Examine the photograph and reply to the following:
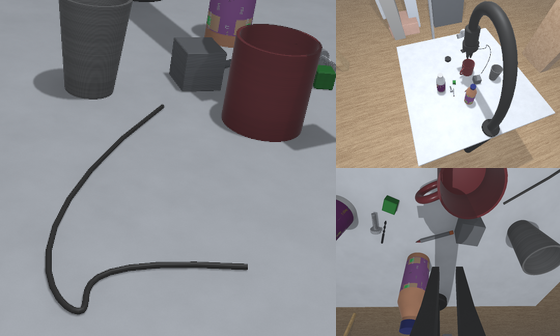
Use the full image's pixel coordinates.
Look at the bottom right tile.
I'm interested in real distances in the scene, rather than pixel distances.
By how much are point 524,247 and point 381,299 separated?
1.456 feet

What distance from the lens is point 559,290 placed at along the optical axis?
7.212ft

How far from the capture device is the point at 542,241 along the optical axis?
0.225 meters

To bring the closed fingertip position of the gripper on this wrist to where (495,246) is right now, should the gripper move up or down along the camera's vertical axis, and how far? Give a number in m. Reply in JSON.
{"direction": "up", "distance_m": 0.028}

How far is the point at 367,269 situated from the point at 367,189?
210 mm

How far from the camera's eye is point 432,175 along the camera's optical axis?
0.751 feet

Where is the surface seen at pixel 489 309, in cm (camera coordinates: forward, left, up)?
(246.7, -72.4, -99.3)

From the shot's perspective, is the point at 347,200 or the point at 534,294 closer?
the point at 347,200

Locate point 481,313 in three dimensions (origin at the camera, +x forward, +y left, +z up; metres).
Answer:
(2.575, -0.609, -1.126)

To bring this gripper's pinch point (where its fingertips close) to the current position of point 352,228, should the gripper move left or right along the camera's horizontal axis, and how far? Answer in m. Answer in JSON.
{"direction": "left", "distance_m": 0.192}

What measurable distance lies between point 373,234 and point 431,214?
0.118m

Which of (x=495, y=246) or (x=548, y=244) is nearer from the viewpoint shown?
(x=548, y=244)

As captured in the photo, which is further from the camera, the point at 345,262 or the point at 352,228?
the point at 345,262

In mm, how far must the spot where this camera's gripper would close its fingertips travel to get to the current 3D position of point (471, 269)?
284

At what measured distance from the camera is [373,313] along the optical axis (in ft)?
7.688

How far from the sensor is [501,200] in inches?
10.33

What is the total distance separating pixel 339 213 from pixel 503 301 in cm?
52.8

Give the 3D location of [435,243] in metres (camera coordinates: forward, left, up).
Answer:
(0.321, 0.029, 0.019)

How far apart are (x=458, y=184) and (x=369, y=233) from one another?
0.203 m

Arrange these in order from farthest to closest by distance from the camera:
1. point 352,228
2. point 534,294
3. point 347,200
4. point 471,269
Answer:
1. point 534,294
2. point 471,269
3. point 352,228
4. point 347,200

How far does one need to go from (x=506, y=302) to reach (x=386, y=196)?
51.0 centimetres

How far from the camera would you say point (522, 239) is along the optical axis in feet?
0.829

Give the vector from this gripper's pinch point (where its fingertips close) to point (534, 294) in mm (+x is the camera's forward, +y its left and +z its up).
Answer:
(379, -302, -133)

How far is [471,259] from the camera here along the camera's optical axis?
0.361 m

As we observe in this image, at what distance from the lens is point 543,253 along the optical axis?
0.889 feet

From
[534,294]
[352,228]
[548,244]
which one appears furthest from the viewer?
[534,294]

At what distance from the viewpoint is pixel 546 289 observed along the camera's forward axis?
1.554ft
